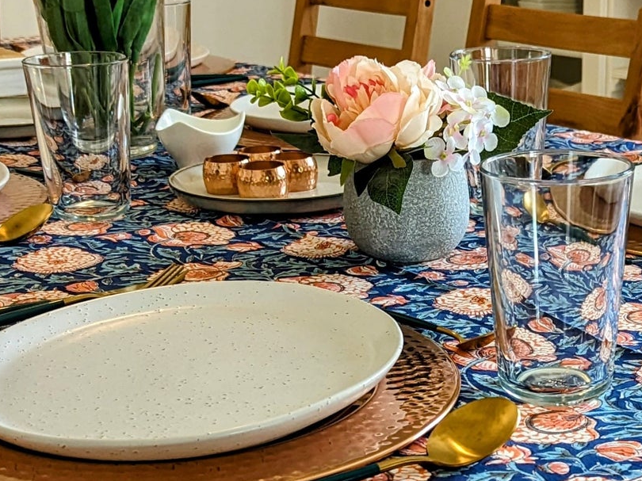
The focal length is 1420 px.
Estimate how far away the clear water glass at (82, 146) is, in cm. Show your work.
Edge pixels: (76, 52), (80, 219)
Actual size ≈ 15.6 cm
Apparent size = √((80 - 76)² + (219 - 52)²) = 167 px
Depth = focal length × actual size / apparent size = 1420 × 15.6 / 167 = 132.6 cm
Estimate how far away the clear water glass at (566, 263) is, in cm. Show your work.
Edge pixels: (556, 151), (556, 406)
Actual size ≈ 16.0 cm
Apparent size = 406 - 151 = 255 px
Depth = focal length × actual size / apparent size = 1420 × 16.0 / 255 = 89.1 cm
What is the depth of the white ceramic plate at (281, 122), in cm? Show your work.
Edge pixels: (245, 108), (311, 128)
Actual size ≈ 8.3 cm
Apparent size = √((311 - 245)² + (128 - 108)²) = 69 px
Depth = focal length × actual size / apparent size = 1420 × 8.3 / 69 = 170.8 cm
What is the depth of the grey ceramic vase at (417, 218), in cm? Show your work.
Edge pixels: (343, 207), (469, 207)
Actual size ≈ 10.7 cm
Apparent size = 469 - 343 = 126 px
Depth = focal length × actual size / apparent size = 1420 × 10.7 / 126 = 120.6 cm
